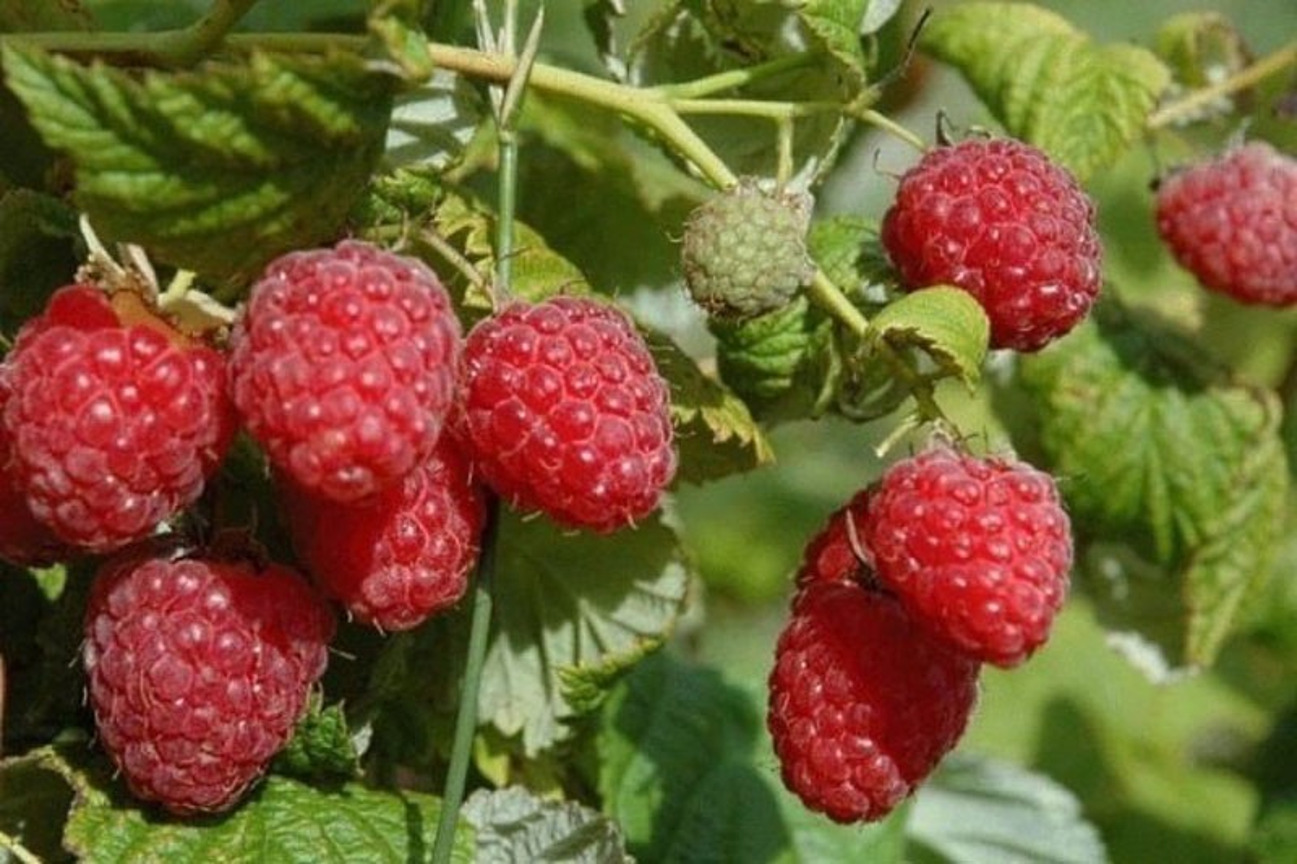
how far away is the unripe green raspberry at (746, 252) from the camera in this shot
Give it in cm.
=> 32.0 cm
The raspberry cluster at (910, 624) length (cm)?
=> 3.5 cm
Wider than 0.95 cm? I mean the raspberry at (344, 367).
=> yes
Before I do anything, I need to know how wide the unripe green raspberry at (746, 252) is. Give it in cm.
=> 1.2 cm
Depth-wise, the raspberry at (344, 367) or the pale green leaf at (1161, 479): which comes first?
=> the raspberry
